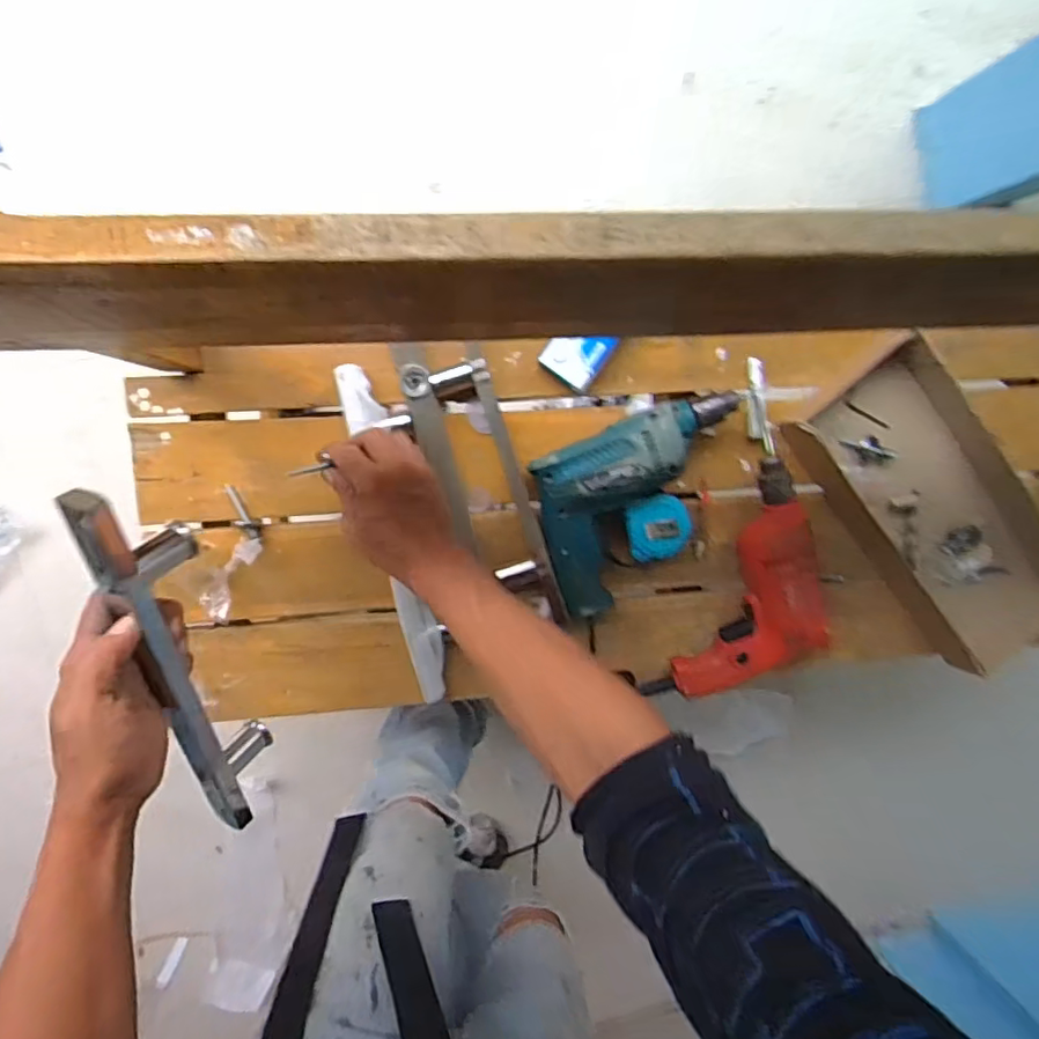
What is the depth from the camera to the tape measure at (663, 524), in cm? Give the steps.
Edge pixels: (659, 493), (659, 562)
Real size across the line of sight ~ 7.1 cm
Size in pixels = 562 - 493 = 69 px
Focal length ~ 650 px
Depth = focal length * real size / size in pixels = 650 * 7.1 / 69 = 66.9 cm
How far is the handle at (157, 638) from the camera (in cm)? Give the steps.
Edge pixels: (79, 489), (247, 825)
Real size across the line of sight ~ 27.3 cm
Size in pixels = sqrt((247 - 79)**2 + (825 - 489)**2) = 376 px
Depth = focal length * real size / size in pixels = 650 * 27.3 / 376 = 47.2 cm
